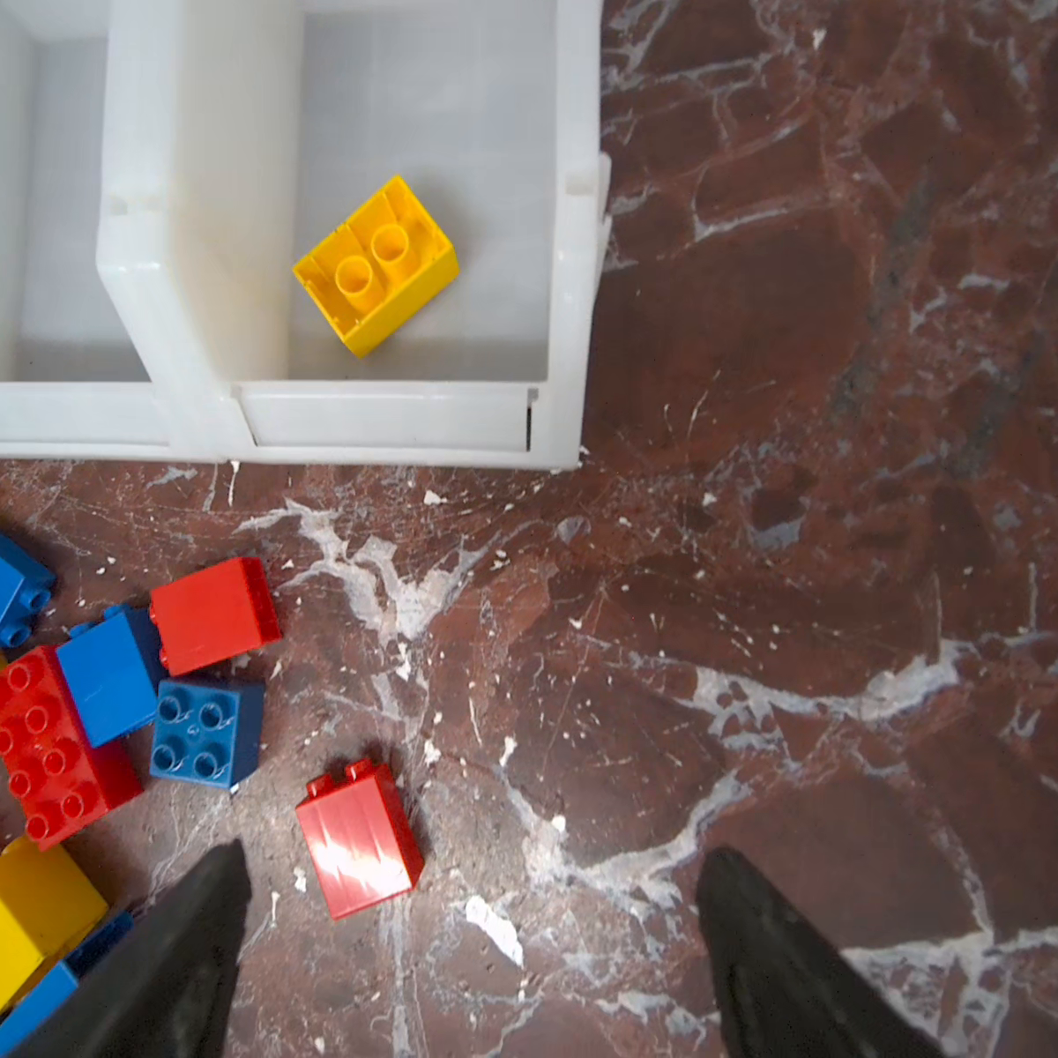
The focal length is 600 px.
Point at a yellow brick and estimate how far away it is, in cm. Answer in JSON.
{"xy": [377, 265], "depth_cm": 21.0}
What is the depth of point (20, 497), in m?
0.25
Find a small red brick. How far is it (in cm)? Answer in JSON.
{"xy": [360, 852], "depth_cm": 20.5}
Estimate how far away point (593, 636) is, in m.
0.21
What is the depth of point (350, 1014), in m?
0.22
